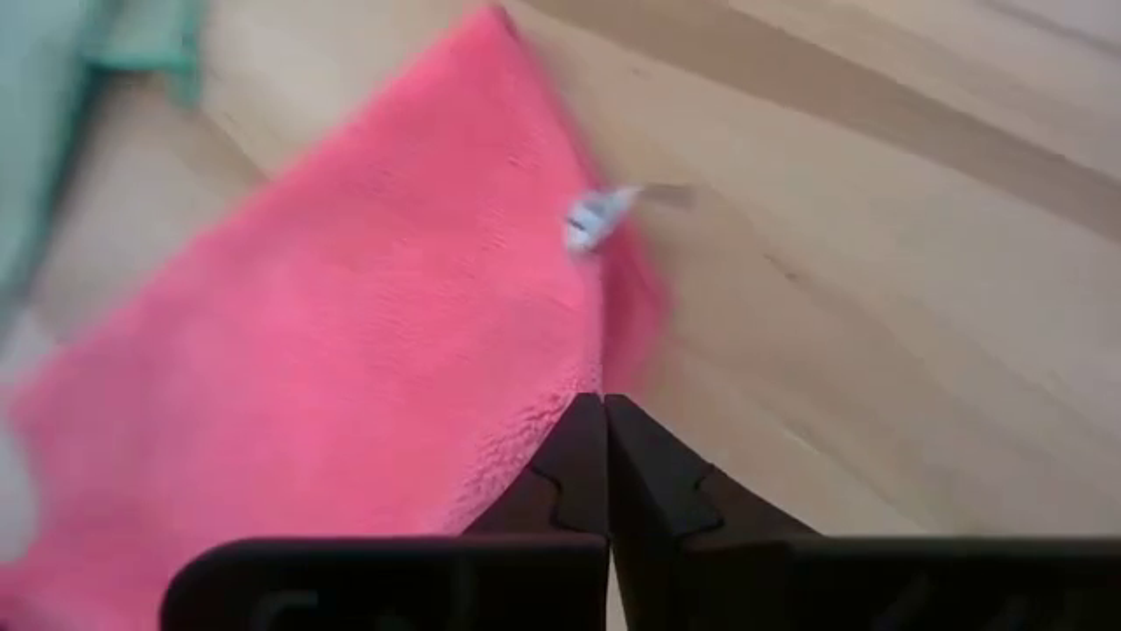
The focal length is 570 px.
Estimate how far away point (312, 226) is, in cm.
21.9
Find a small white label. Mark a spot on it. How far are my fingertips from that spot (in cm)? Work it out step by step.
Where the fingertips would meet: pixel (612, 416), depth ≈ 10.9 cm
Small white label: pixel (596, 214), depth ≈ 18.0 cm
Forward = object depth - fingertip depth = 18.0 - 10.9 = 7.1 cm
Right of the fingertips ≈ 0.2 cm
Down from the fingertips ≈ -5.1 cm
Distance = √(forward² + right² + down²) = √(7.1² + 0.2² + (-5.1)²) = 8.7 cm
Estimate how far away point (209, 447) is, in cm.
21.9
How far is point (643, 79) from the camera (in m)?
0.183
